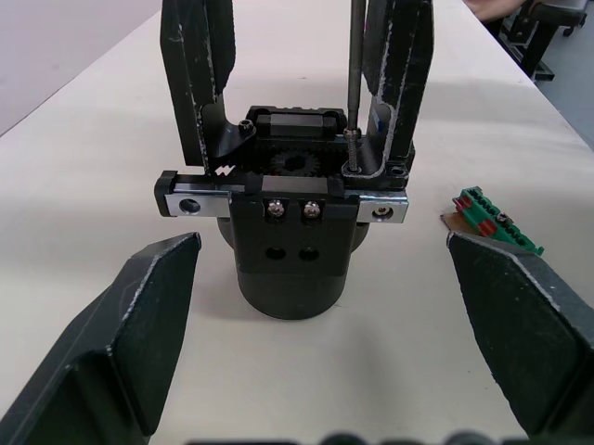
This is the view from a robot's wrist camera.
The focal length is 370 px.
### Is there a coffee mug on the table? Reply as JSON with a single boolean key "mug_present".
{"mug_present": false}

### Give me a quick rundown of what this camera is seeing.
A black mechanical assembly with metal side pieces and screws is in the middle of the view, over a white tabletop, with dark gripper fingers at the lower left and right. A small green and red part lies on the table to the right. Part of a dark chair or stand shows in the top right corner.

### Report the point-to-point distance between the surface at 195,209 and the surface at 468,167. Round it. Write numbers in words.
eighteen centimetres

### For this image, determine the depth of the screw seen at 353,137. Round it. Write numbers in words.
eleven centimetres

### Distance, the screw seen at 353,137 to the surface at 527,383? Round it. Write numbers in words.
eight centimetres

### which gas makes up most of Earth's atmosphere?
Nitrogen

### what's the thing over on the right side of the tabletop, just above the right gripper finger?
It's a small green part with red bits on it, possibly a circuit board or connector.

